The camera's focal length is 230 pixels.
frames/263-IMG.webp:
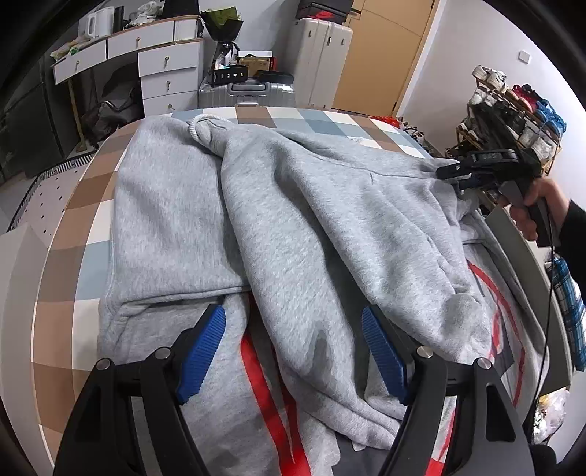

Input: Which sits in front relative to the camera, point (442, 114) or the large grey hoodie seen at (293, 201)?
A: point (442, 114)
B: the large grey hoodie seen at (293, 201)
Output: B: the large grey hoodie seen at (293, 201)
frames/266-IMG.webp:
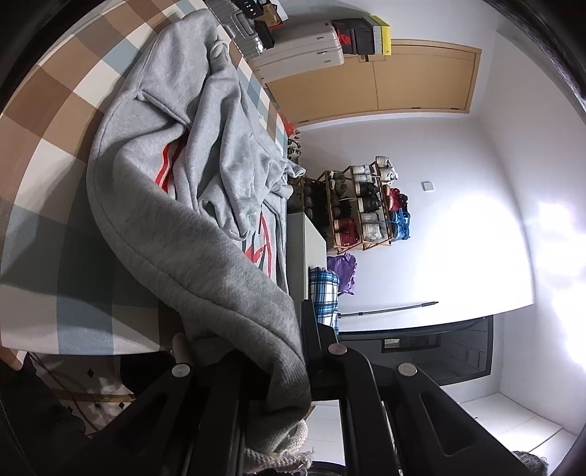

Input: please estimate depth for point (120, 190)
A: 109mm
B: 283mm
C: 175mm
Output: A: 109mm
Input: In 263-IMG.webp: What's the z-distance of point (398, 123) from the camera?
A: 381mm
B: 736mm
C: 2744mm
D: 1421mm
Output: D: 1421mm
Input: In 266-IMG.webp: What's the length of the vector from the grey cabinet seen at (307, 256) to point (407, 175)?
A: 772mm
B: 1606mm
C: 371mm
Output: B: 1606mm
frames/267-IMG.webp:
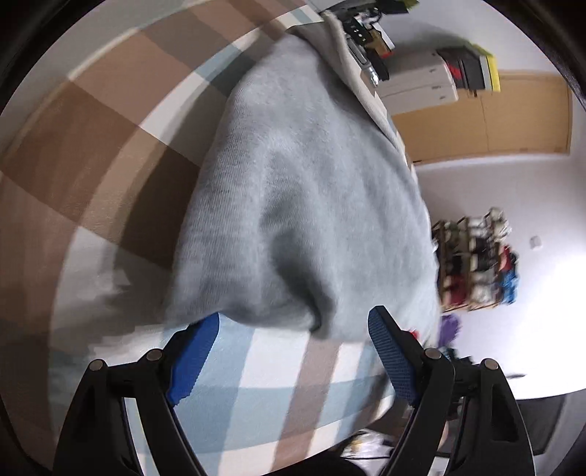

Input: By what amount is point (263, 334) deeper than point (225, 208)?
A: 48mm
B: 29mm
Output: A: 48mm
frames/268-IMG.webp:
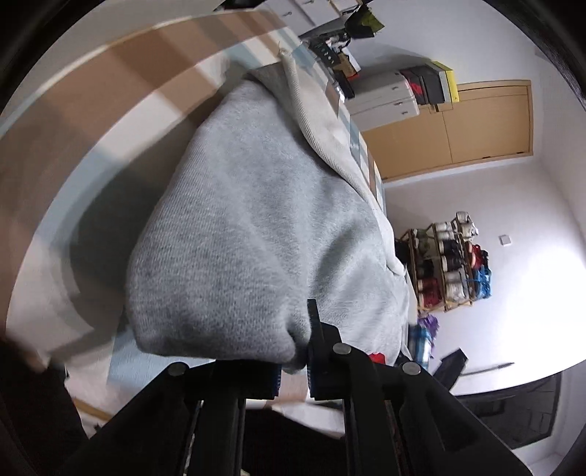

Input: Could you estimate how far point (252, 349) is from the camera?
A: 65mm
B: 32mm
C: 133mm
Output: A: 65mm
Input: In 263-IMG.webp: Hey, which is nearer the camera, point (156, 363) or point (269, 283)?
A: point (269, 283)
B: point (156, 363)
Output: B: point (156, 363)
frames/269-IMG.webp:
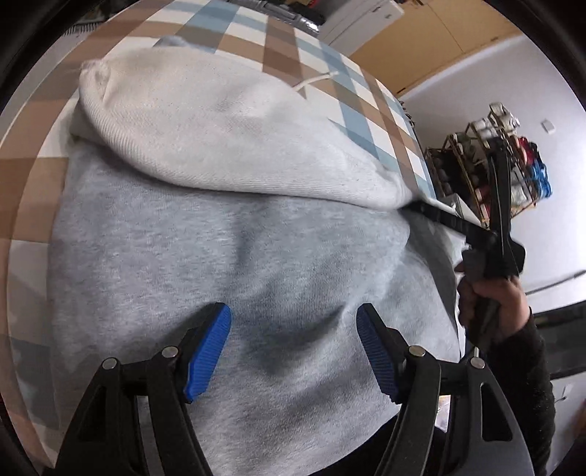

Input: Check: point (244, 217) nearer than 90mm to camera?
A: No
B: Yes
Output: A: No
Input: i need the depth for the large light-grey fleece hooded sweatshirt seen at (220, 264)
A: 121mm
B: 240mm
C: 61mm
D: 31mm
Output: A: 121mm
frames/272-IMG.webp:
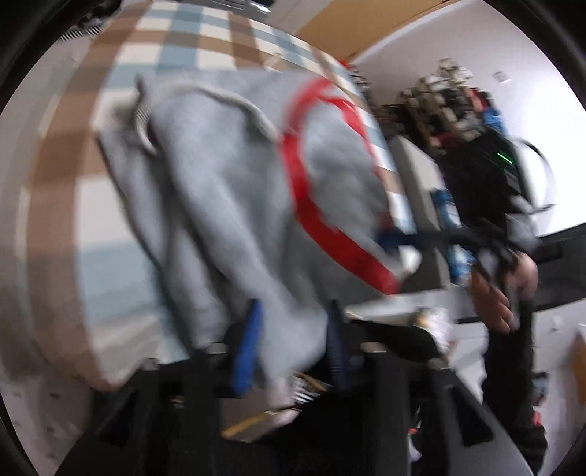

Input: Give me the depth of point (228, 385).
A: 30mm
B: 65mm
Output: B: 65mm
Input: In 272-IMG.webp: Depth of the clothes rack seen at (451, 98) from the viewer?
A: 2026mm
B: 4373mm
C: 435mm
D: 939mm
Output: D: 939mm
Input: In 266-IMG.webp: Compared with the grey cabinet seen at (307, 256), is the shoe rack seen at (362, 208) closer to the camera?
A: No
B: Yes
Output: A: No
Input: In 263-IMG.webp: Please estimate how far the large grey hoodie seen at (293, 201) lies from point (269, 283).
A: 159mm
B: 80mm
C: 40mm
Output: B: 80mm
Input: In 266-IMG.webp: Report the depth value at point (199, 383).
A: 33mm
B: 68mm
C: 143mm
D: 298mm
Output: B: 68mm
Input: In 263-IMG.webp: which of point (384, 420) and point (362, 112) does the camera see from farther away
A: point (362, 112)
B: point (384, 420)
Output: A: point (362, 112)
